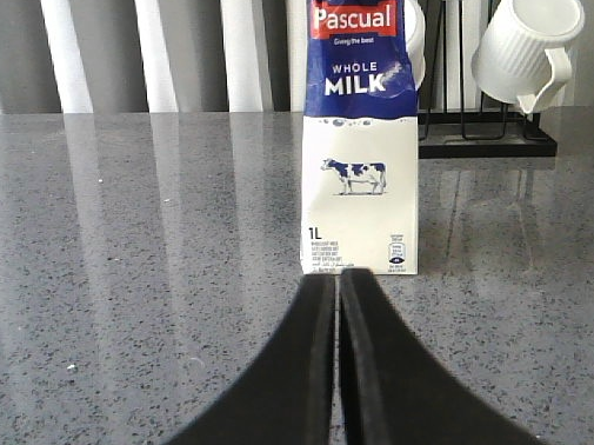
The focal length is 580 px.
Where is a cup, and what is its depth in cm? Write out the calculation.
Location: (521, 67)
Edges: (489, 23), (569, 63)
Size in pixels = √((569 - 489)² + (63 - 23)²) = 89 px
Actual size ≈ 8.3 cm
Depth = focal length × actual size / size in pixels = 580 × 8.3 / 89 = 54.1 cm
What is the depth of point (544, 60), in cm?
52.3
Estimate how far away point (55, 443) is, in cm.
25.1
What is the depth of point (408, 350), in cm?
8.1
